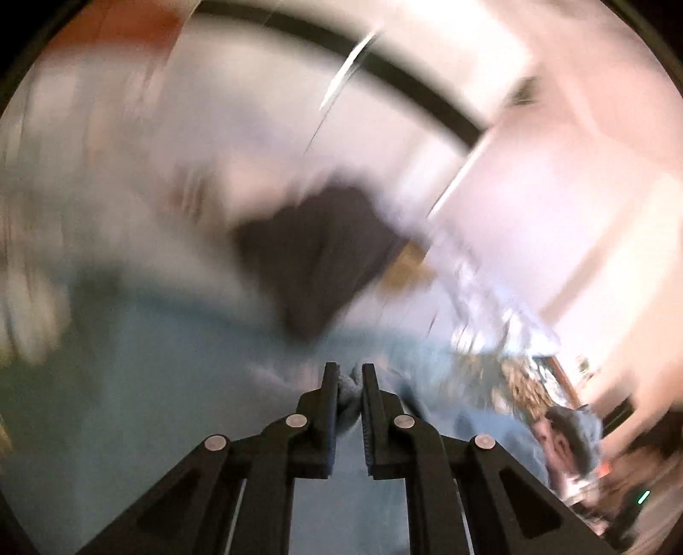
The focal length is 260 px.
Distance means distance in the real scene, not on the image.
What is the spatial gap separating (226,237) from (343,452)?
29.2 centimetres

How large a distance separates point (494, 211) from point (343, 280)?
285.6 cm

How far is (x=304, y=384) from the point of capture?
1.013ft

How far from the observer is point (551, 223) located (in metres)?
1.832

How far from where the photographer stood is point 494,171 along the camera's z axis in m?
2.493

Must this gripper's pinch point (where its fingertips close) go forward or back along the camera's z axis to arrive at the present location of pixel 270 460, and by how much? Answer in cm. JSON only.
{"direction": "back", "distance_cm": 7.1}

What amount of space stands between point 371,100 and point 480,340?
4.698 ft

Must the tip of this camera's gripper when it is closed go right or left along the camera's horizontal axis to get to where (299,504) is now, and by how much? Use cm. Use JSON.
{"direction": "left", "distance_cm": 4.5}

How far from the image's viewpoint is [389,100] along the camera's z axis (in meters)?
1.227

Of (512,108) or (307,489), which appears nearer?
(307,489)

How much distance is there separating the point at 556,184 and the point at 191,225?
2.891 metres

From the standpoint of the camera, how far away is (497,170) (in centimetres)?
245.7

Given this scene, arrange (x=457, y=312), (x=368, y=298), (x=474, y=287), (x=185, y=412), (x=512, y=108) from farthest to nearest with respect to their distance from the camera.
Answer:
(x=512, y=108), (x=474, y=287), (x=457, y=312), (x=368, y=298), (x=185, y=412)

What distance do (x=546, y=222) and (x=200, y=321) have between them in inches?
107.69

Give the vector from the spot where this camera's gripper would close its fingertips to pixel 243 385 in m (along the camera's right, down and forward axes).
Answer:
(-0.114, 0.060, 0.135)

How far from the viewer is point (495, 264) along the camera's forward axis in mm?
2384

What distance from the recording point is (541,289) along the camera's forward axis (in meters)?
1.871

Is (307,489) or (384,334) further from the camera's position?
(384,334)

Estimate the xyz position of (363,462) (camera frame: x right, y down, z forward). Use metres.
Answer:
(0.021, 0.189, 0.263)

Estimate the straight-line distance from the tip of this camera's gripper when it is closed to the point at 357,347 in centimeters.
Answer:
27.0

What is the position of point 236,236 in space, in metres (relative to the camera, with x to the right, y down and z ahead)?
(-0.137, -0.079, 0.300)

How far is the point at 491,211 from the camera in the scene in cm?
249.6

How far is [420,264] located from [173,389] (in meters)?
0.443

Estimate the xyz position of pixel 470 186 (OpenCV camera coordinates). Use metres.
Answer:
(1.561, -1.428, 2.815)

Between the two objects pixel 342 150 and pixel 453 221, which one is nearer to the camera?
pixel 342 150

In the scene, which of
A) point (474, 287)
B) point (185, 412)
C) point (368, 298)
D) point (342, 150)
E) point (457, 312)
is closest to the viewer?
point (185, 412)

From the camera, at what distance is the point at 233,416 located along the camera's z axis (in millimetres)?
234
